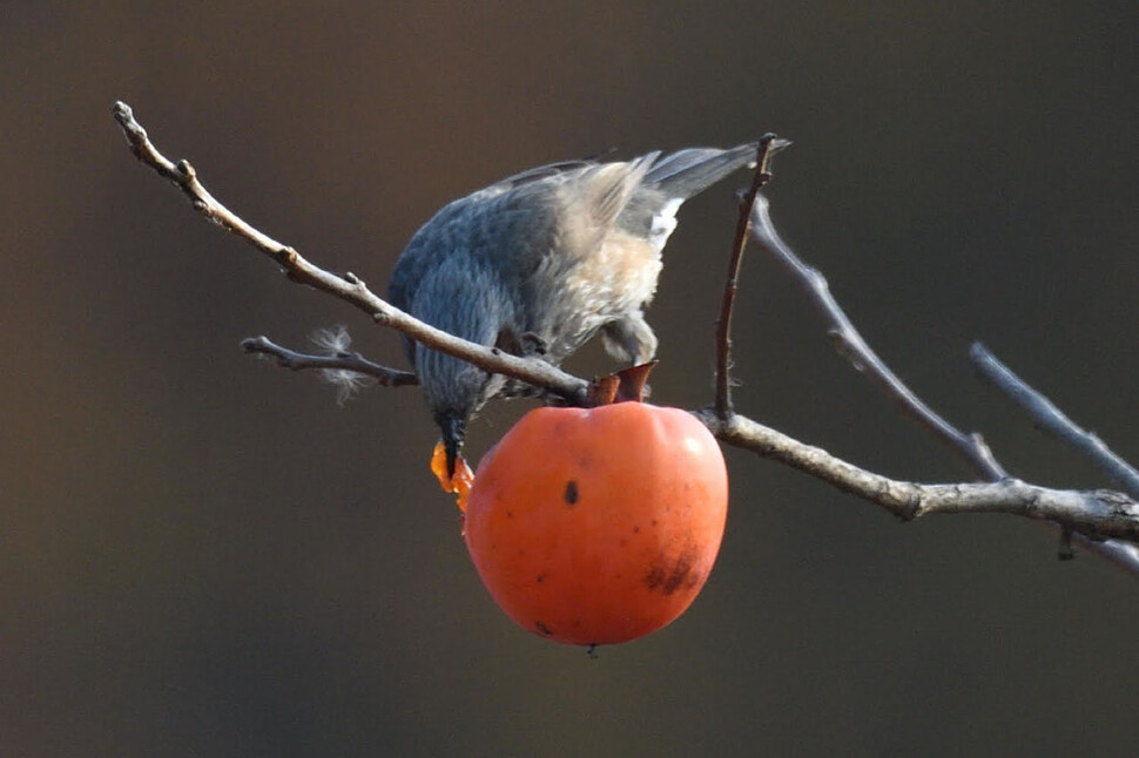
Q1. narrower than 17 cm, the ripe persimmon seen at [598, 520]?
(A) Yes
(B) No
A1. (A)

